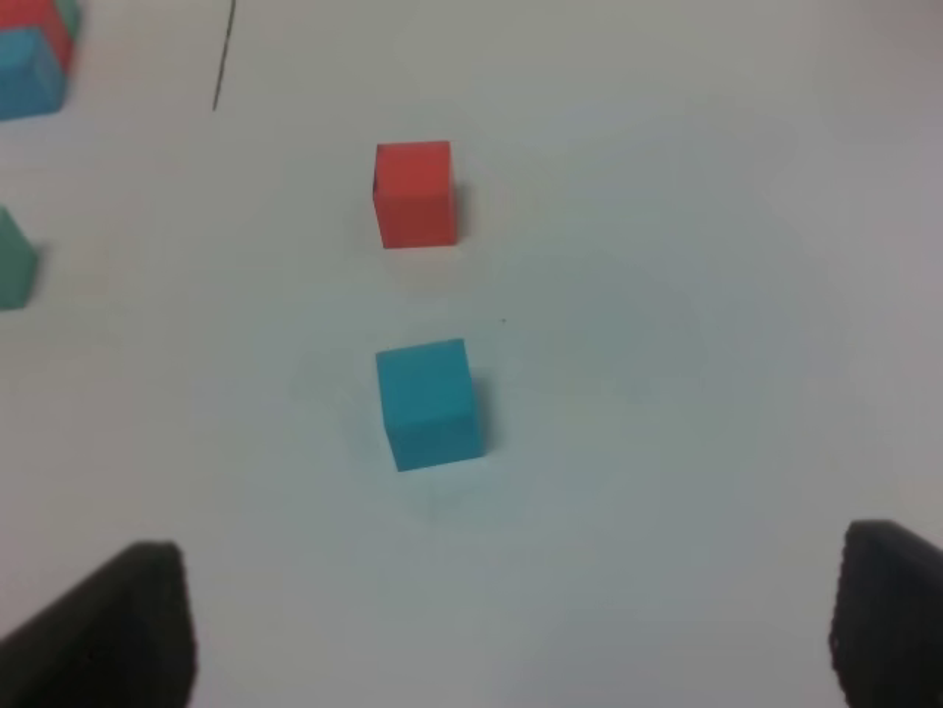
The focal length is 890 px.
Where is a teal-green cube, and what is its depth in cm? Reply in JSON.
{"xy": [18, 257], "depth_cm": 48.1}
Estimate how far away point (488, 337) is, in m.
0.445
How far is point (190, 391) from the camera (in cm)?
43.8
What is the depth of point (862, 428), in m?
0.398
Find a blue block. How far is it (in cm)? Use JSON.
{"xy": [428, 390], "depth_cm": 37.8}
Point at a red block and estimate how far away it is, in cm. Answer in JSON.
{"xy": [414, 192], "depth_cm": 45.6}
